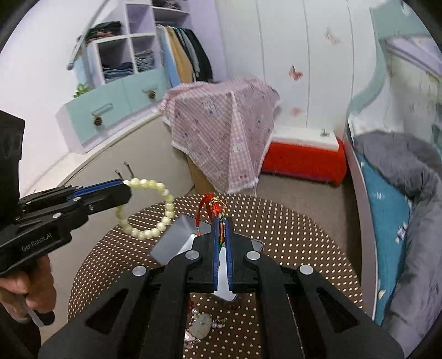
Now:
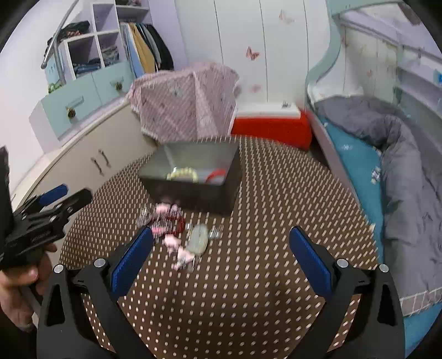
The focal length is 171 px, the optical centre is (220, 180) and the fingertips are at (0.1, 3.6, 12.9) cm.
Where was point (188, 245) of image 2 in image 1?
[191, 327]
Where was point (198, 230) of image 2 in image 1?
[203, 319]
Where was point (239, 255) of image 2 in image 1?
[234, 347]
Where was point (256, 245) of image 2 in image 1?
[253, 341]
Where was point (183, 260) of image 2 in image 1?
[185, 338]
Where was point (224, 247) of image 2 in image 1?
[223, 337]
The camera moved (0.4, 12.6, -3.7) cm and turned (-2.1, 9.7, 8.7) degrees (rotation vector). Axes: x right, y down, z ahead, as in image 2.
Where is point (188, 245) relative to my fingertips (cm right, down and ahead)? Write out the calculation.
In image 1: (191, 327)
Lens distortion: too large to triangulate
Depth ≈ 21.0 cm
Right of the camera ≈ -4.2 cm
Down from the camera ≈ 8.6 cm
From the fingertips = (right, down, depth) − fingertips = (-4.2, 8.6, 21.0) − (0.1, 3.6, 12.9) = (-4.3, 5.0, 8.1) cm
Between the fingers? no
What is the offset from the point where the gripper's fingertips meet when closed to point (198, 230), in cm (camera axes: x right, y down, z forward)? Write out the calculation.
In image 1: (203, 319)
Lens distortion: too large to triangulate
Depth ≈ 22.0 cm
Right of the camera ≈ -2.9 cm
Down from the camera ≈ 6.7 cm
From the fingertips = (right, down, depth) − fingertips = (-2.9, 6.7, 22.0) − (0.1, 3.6, 12.9) = (-3.0, 3.1, 9.1) cm
Between the fingers? no
